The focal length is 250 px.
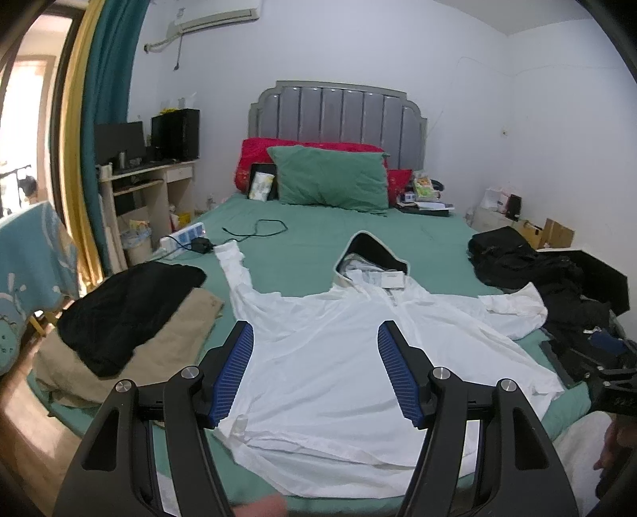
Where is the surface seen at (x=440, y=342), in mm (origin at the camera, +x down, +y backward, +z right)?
(151, -402, 234)

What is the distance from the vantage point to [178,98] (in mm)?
1408

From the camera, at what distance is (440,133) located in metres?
1.683

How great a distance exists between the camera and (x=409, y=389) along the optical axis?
73mm

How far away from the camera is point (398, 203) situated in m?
1.392

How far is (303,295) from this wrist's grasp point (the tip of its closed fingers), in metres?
0.420

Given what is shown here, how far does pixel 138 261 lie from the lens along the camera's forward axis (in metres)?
1.330

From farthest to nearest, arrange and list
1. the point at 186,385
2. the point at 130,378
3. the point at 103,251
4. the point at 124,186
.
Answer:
the point at 124,186, the point at 103,251, the point at 130,378, the point at 186,385

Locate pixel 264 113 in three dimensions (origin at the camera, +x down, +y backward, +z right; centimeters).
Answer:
(-114.0, -162.9, -39.6)

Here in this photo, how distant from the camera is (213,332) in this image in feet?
1.359

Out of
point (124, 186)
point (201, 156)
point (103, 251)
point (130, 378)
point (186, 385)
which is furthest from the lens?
point (201, 156)

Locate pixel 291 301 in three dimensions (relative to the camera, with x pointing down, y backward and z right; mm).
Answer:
(83, -506, -50)

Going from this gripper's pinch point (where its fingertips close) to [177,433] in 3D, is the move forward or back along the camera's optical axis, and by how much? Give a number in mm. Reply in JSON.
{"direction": "back", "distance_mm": 84}

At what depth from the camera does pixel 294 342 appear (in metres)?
0.401

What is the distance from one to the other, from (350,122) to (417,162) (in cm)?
62.3

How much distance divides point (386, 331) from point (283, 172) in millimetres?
1306

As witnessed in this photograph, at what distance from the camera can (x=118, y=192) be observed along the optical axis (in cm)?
109.5

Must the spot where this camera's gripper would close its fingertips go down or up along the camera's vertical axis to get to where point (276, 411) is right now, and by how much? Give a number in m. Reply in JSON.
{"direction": "down", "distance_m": 0.159}

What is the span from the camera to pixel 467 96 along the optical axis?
149.1cm

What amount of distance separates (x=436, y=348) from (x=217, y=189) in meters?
1.981

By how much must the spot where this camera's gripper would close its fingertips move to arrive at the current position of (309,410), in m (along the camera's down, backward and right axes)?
(0.161, -0.151, -0.007)

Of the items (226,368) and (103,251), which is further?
(103,251)

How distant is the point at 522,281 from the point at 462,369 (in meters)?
0.415

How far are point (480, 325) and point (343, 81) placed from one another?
1887 mm

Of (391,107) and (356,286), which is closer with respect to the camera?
(356,286)

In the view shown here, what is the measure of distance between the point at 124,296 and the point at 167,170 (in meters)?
1.440

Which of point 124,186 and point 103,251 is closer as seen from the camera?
point 103,251
